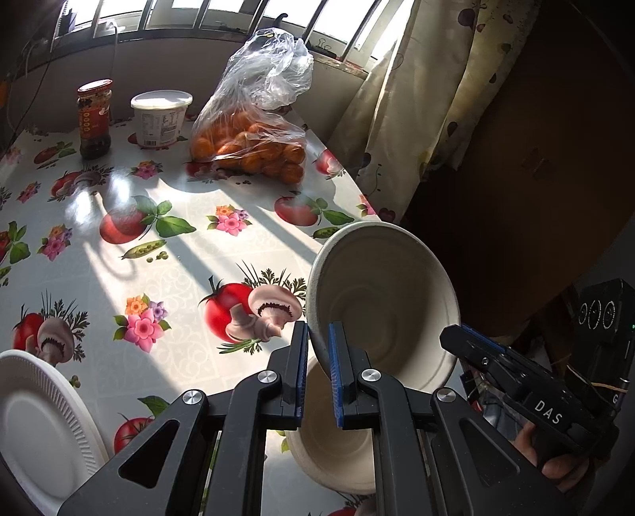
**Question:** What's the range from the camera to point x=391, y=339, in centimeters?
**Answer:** 18.7 centimeters

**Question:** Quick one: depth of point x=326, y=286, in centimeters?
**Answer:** 16.3 centimeters

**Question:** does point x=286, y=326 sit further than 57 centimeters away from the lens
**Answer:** no

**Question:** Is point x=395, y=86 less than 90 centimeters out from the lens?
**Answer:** yes

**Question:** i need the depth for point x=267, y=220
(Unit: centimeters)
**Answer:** 32.3 centimeters

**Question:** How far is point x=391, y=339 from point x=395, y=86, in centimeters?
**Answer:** 52.8 centimeters

